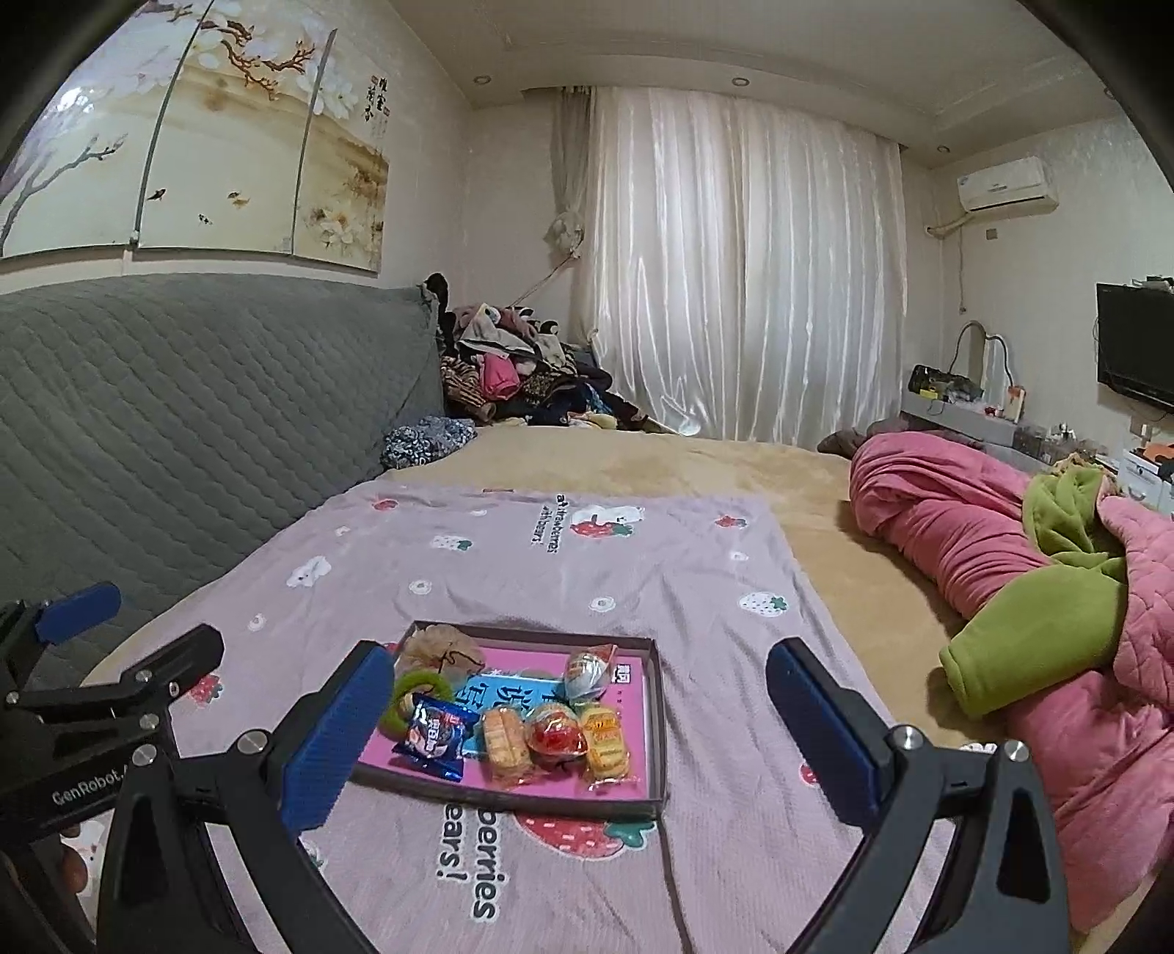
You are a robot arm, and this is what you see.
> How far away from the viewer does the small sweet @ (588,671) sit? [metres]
~0.449 metres
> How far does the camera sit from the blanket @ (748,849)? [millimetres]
~280 millimetres
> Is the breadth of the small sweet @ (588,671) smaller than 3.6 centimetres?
No
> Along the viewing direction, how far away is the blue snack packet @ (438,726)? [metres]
~0.383 metres
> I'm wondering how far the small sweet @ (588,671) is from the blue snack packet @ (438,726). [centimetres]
~16.4 centimetres
